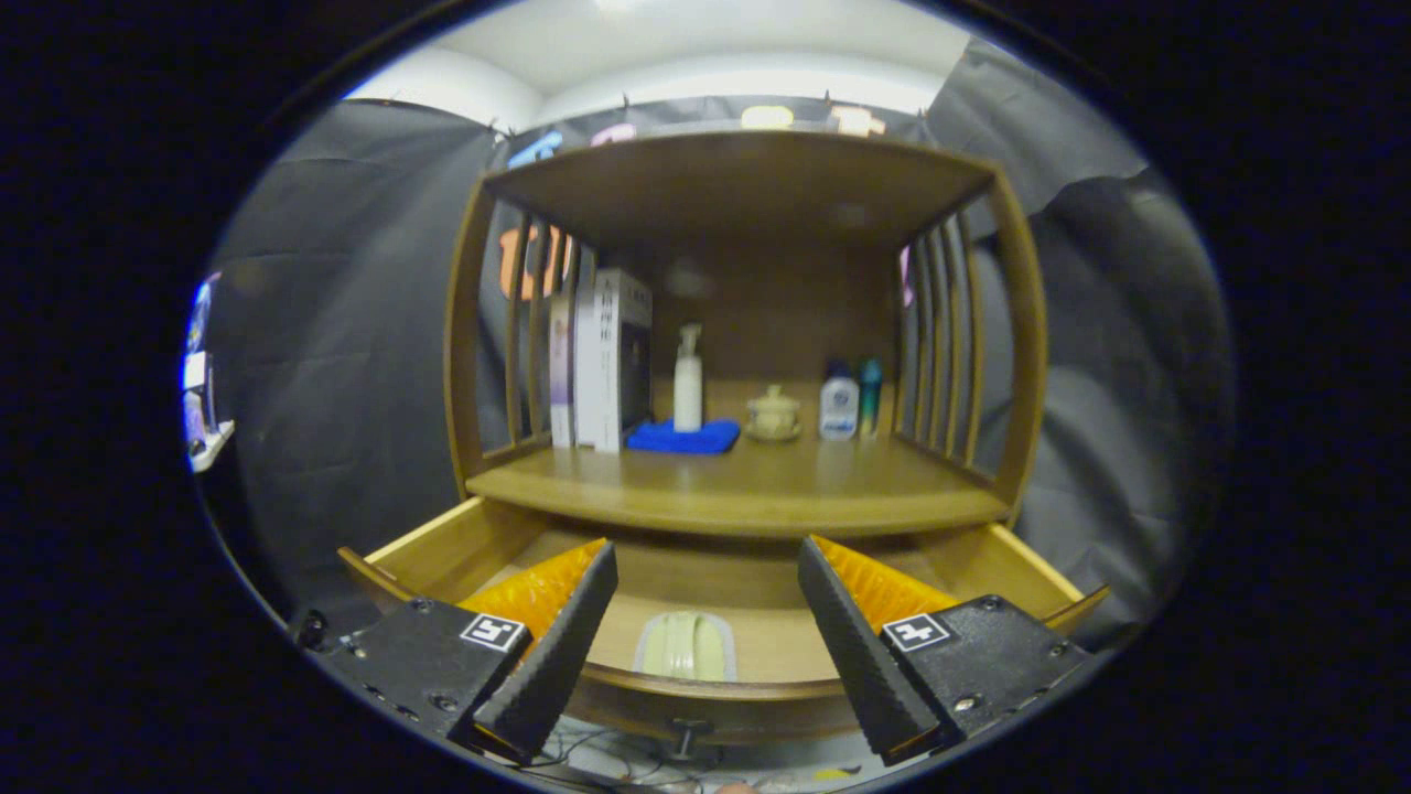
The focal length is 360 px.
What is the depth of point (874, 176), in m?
0.284
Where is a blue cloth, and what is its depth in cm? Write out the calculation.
Pixel: (654, 437)
Edge pixels: (628, 437), (736, 437)
Size in the image = 736 - 628 = 108 px
True size: about 14.7 cm
Depth = focal length * true size / size in the image = 360 * 14.7 / 108 = 49.0 cm
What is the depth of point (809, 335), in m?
0.568
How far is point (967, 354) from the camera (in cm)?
34.4
